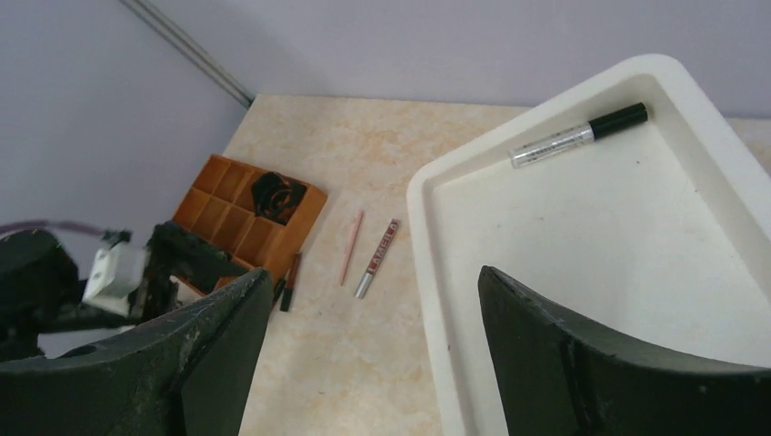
Tell me whether the black cap at (611, 123) sits left of the fingers. Yes or no?
Answer: no
What's the range from the camera to the black cap at (611, 123), in inches?
Answer: 10.3 in
